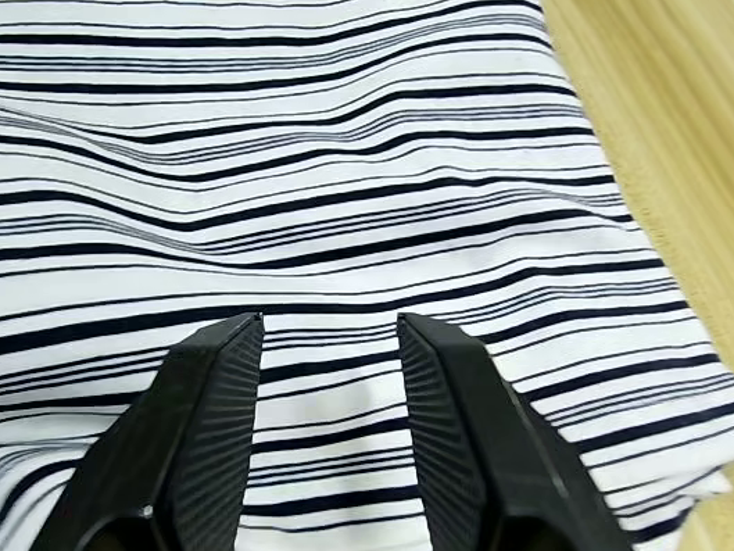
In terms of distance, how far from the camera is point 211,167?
15.0cm

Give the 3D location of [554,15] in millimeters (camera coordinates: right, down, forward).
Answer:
(92, -129, 223)

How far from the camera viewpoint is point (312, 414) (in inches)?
4.82

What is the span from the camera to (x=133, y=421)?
58mm

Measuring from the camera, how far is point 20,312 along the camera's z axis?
0.366 feet

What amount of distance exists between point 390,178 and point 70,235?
0.109 meters

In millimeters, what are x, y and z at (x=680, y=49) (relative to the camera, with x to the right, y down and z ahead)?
(167, -121, 242)

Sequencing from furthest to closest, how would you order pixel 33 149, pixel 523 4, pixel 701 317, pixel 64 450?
pixel 523 4
pixel 701 317
pixel 33 149
pixel 64 450

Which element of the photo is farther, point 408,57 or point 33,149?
point 408,57

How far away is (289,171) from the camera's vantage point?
15.4cm

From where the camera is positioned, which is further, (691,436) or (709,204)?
(709,204)

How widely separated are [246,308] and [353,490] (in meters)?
0.062

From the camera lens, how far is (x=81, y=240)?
0.125 m

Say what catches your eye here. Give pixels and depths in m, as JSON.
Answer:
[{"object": "striped cloth", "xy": [310, 147], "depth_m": 0.160}]

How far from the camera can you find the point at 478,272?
153 mm

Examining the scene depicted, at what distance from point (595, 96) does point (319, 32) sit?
129 mm

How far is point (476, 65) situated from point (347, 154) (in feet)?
0.250

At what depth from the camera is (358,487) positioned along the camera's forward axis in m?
0.117
